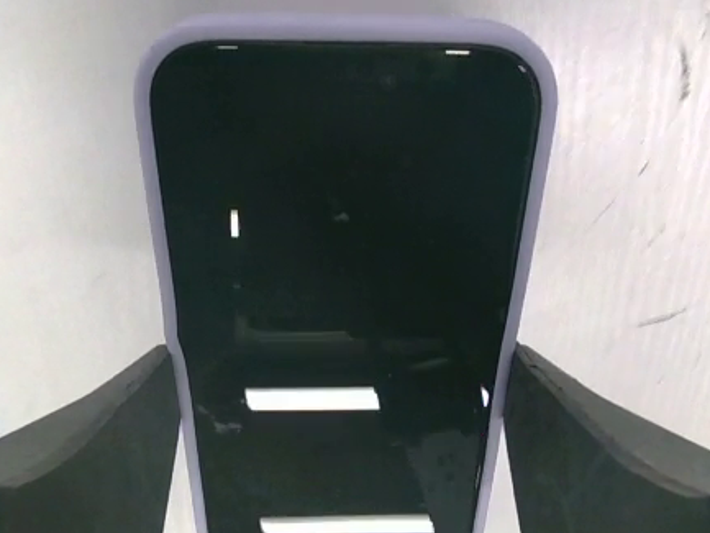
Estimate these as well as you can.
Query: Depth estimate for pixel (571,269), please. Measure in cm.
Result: 18.2
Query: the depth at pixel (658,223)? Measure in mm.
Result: 177
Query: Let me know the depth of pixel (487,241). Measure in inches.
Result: 5.0
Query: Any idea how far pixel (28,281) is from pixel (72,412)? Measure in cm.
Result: 10.1
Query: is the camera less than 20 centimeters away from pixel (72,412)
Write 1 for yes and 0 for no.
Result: 1
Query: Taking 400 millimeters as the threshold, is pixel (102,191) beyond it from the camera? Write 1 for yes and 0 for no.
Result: 0
